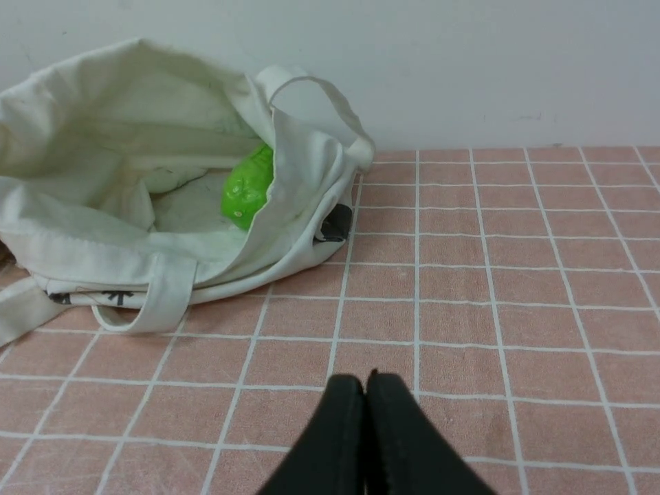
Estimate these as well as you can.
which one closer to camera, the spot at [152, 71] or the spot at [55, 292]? the spot at [55, 292]
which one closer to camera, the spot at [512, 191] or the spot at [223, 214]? the spot at [223, 214]
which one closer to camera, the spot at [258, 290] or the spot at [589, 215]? the spot at [258, 290]
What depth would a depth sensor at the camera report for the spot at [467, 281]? ~42.1 centimetres
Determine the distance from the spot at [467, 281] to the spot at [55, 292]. ~26.1 centimetres
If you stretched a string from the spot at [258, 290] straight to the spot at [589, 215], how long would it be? ~26.6 centimetres
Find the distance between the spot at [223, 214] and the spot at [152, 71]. ~11.1 centimetres
